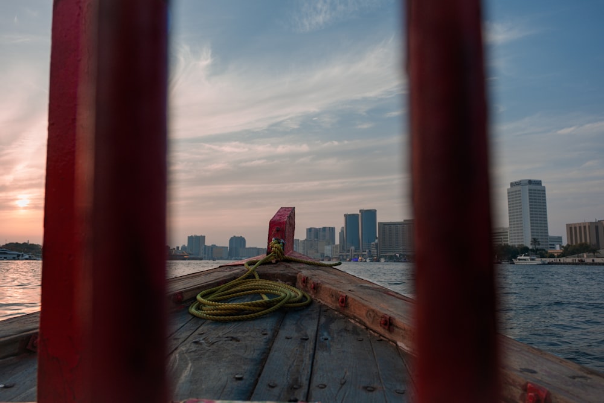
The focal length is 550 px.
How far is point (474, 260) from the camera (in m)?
0.776
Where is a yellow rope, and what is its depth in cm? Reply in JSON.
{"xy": [252, 287], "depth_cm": 241.3}
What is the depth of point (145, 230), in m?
0.829
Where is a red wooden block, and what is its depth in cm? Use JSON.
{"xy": [282, 229], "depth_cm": 320.8}
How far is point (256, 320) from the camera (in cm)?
208.8
